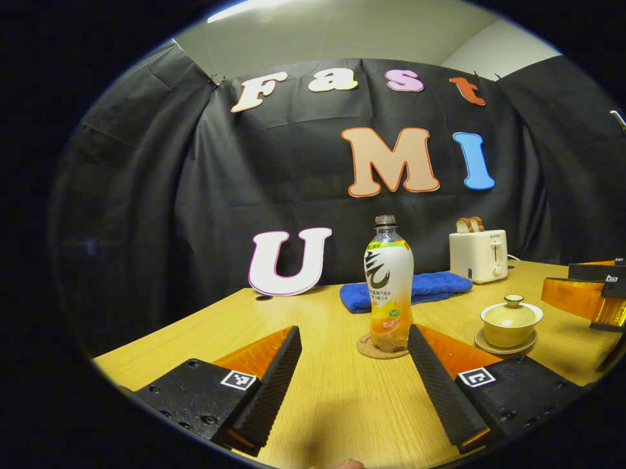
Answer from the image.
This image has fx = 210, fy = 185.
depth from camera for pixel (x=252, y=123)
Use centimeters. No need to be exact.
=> Approximately 79 centimeters.
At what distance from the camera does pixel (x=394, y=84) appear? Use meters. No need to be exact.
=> Approximately 0.73 meters.
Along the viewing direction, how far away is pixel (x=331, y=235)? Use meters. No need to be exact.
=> Approximately 0.74 meters.
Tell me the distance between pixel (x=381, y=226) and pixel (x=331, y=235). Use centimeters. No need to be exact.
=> Approximately 50 centimeters.
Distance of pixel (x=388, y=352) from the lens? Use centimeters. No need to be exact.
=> Approximately 22 centimeters.
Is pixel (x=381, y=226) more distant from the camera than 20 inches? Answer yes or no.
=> No.
